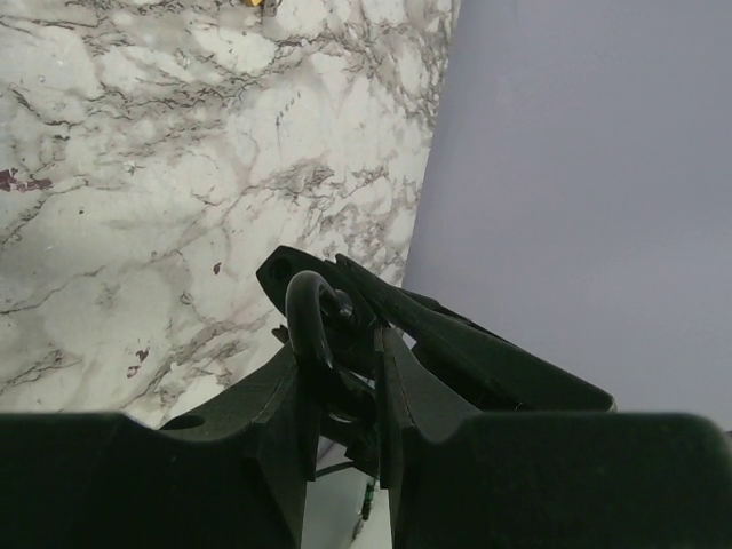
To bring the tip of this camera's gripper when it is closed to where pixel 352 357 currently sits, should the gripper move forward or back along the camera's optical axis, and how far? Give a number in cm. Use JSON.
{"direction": "forward", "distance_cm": 2.1}

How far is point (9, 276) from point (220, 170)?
140 millimetres

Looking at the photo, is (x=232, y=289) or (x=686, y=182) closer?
(x=232, y=289)

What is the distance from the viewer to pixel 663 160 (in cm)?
59.8

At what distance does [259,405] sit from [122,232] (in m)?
0.21

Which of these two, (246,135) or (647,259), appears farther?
(647,259)

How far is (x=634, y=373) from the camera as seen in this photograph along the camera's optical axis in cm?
67.3

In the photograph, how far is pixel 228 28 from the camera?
0.28 meters

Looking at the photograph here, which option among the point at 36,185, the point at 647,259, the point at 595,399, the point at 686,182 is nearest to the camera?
the point at 595,399

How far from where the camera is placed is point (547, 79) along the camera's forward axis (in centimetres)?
63.5

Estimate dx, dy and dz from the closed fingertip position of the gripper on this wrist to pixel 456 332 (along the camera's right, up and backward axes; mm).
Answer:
(42, -2, -33)

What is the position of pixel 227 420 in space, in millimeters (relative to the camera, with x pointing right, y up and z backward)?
(-23, -23, -73)

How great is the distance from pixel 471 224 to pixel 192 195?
0.52 meters

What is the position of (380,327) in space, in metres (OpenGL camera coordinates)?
(0.004, -0.019, -0.176)

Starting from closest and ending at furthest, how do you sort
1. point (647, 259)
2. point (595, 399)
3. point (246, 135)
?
point (595, 399) < point (246, 135) < point (647, 259)

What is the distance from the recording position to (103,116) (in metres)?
0.22

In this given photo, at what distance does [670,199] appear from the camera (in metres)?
0.60

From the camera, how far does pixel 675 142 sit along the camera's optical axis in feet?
1.93

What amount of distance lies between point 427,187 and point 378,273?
0.19 metres

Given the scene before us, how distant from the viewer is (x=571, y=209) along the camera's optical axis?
660mm

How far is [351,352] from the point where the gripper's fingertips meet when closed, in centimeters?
2.3

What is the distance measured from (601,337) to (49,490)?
29.75 inches

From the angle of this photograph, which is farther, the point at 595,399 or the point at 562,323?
the point at 562,323

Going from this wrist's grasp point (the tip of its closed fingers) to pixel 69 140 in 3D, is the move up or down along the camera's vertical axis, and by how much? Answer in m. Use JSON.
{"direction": "up", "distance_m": 0.085}

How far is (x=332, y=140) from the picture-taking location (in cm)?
42.7

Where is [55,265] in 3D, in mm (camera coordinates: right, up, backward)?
(-157, 7, -222)

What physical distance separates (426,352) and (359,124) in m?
0.35
